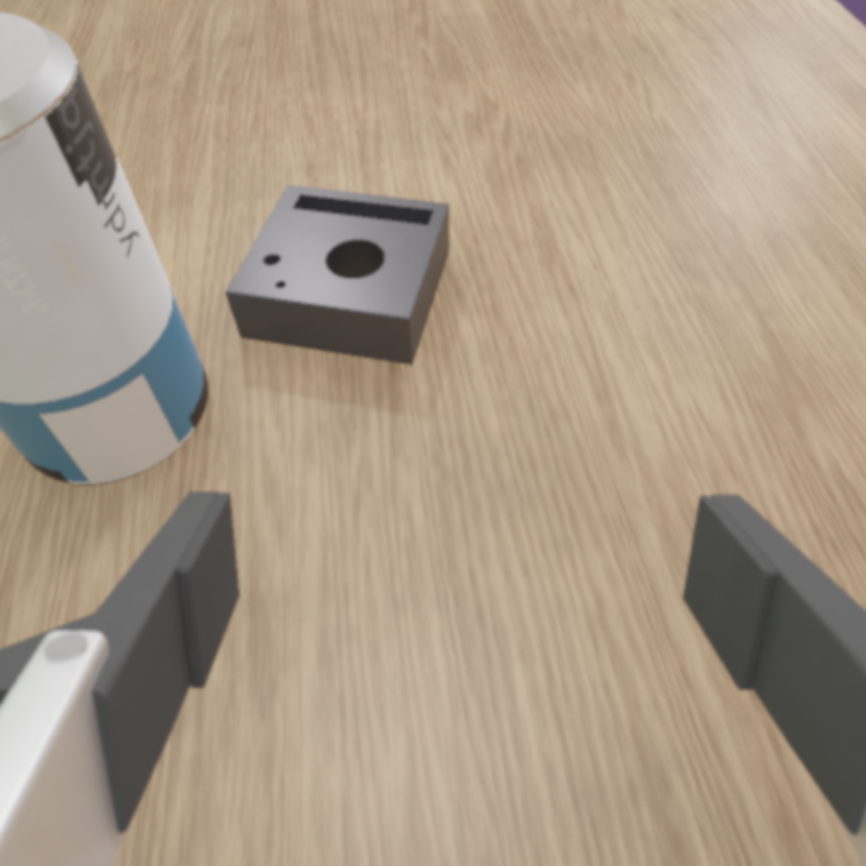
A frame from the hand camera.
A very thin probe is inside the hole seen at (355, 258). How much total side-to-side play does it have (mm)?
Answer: 22 mm
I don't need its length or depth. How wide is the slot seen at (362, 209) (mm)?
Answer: 10 mm
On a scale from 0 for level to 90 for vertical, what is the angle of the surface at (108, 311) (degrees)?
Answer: 90°
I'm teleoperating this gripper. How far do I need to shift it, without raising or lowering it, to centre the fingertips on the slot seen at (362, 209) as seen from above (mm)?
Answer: 179 mm
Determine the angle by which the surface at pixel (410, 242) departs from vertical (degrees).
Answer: 90°
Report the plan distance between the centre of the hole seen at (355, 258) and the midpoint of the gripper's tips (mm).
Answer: 151 mm
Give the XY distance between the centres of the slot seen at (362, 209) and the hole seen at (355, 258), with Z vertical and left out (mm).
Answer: 29 mm
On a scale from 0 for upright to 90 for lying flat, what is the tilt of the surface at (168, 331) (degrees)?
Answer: 0°
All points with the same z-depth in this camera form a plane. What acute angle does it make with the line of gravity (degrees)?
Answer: 54°
